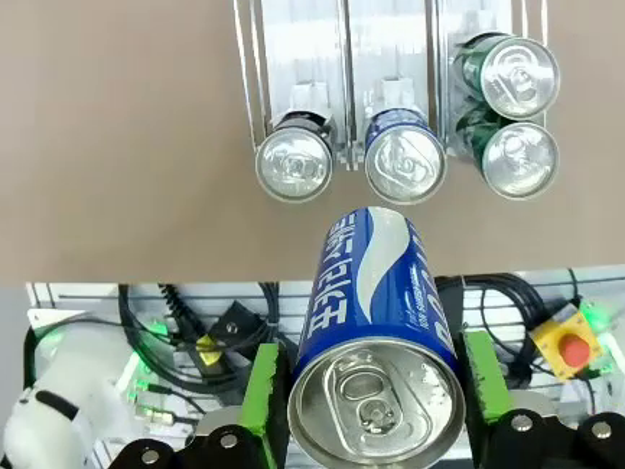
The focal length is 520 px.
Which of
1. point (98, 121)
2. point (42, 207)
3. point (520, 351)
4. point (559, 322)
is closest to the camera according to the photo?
point (98, 121)

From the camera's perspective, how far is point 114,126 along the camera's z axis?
48.0cm

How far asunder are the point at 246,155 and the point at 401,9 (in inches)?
7.60

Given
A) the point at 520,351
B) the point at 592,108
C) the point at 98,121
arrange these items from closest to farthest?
the point at 592,108
the point at 98,121
the point at 520,351

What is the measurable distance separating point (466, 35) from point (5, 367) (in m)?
1.93

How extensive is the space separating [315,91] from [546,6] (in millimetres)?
221

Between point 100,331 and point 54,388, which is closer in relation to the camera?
point 54,388

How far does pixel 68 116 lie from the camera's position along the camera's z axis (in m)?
0.48

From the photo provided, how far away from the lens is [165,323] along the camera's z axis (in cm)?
72.6

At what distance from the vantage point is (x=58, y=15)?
1.441 ft

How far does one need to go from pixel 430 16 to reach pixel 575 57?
0.14 metres

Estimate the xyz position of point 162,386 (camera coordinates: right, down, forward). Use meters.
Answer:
(-0.227, 0.225, 0.737)

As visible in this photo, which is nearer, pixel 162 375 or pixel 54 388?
pixel 54 388

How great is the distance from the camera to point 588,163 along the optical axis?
44.9cm

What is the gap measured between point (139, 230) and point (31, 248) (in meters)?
0.15

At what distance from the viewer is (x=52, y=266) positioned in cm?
54.8

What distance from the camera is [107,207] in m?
0.51

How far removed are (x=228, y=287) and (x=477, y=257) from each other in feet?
1.16

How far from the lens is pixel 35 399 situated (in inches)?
22.67

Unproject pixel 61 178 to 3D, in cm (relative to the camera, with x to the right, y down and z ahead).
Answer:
(-26.5, -6.0, 50.5)

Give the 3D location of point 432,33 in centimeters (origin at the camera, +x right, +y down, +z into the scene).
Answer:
(10.1, -17.3, 41.7)

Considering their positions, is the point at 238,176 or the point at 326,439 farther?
the point at 238,176

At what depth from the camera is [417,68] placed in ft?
1.41
